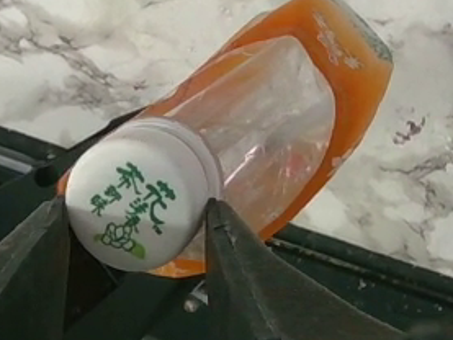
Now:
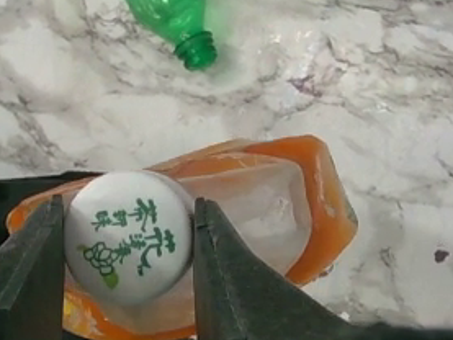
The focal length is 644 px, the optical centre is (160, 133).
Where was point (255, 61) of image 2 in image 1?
out of view
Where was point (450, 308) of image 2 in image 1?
out of view
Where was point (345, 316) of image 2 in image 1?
[451, 166]
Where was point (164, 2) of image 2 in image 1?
out of view
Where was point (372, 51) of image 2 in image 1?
out of view
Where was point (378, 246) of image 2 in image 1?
out of view
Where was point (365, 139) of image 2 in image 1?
out of view
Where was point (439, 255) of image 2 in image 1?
out of view
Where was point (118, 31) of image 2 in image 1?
out of view
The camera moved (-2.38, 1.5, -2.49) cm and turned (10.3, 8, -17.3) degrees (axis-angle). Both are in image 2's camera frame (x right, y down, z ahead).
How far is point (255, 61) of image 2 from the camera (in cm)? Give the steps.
Match in image 1: out of view, so can't triangulate
Depth by eye ≈ 48.8 cm
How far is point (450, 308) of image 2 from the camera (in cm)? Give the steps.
Match in image 1: out of view, so can't triangulate
Depth by eye ≈ 40.8 cm
